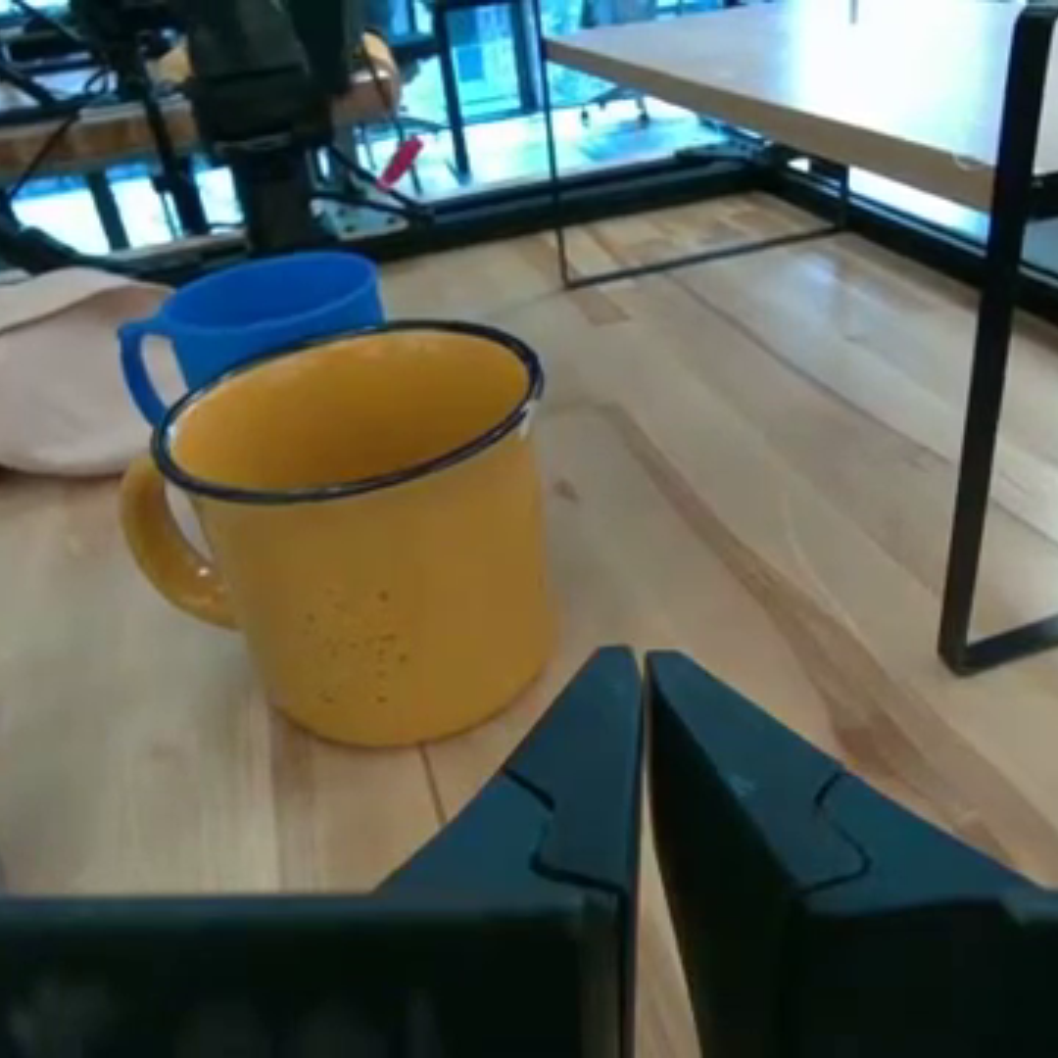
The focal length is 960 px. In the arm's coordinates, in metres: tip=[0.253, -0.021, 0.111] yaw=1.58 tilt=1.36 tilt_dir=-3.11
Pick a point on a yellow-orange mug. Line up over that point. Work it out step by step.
Yellow-orange mug: pixel (404, 471)
Where the gripper would land: below the picture
Error right in the picture ~ -0.058 m
Error up in the picture ~ 0.129 m
Picture right, in the arm's axes = (cos(yaw), sin(yaw)) = (cos(1.58), sin(1.58)) = (-0.009, 1.000)
Picture up, in the arm's axes = (-sin(yaw), cos(yaw)) = (-1.000, -0.009)
Move = error right * picture right + error up * picture up = -0.058 * (-0.009, 1.000) + 0.129 * (-1.000, -0.009) = (-0.128, -0.059) m
New position = tip + move = (0.253, -0.021) + (-0.128, -0.059) = (0.125, -0.080) m
Length of the move = sqrt((-0.128)**2 + (-0.059)**2) = 0.141 m
Already lined up (within 0.02 m)? 0.141 >= 0.02, so no
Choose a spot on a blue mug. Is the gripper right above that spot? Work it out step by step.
Blue mug: pixel (277, 295)
Where the gripper would land: below the picture
Error right in the picture ~ -0.139 m
Error up in the picture ~ 0.302 m
Picture right, in the arm's axes = (cos(yaw), sin(yaw)) = (cos(1.58), sin(1.58)) = (-0.009, 1.000)
Picture up, in the arm's axes = (-sin(yaw), cos(yaw)) = (-1.000, -0.009)
Move = error right * picture right + error up * picture up = -0.139 * (-0.009, 1.000) + 0.302 * (-1.000, -0.009) = (-0.301, -0.142) m
New position = tip + move = (0.253, -0.021) + (-0.301, -0.142) = (-0.048, -0.163) m
Length of the move = sqrt((-0.301)**2 + (-0.142)**2) = 0.333 m
Lined up (within 0.02 m)? 0.333 >= 0.02, so no
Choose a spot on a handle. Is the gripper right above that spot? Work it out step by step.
Handle: pixel (174, 568)
Where the gripper would land: below the picture
Error right in the picture ~ -0.147 m
Error up in the picture ~ 0.163 m
Picture right, in the arm's axes = (cos(yaw), sin(yaw)) = (cos(1.58), sin(1.58)) = (-0.009, 1.000)
Picture up, in the arm's axes = (-sin(yaw), cos(yaw)) = (-1.000, -0.009)
Move = error right * picture right + error up * picture up = -0.147 * (-0.009, 1.000) + 0.163 * (-1.000, -0.009) = (-0.162, -0.148) m
New position = tip + move = (0.253, -0.021) + (-0.162, -0.148) = (0.091, -0.169) m
Length of the move = sqrt((-0.162)**2 + (-0.148)**2) = 0.219 m
Lined up (within 0.02 m)? 0.219 >= 0.02, so no
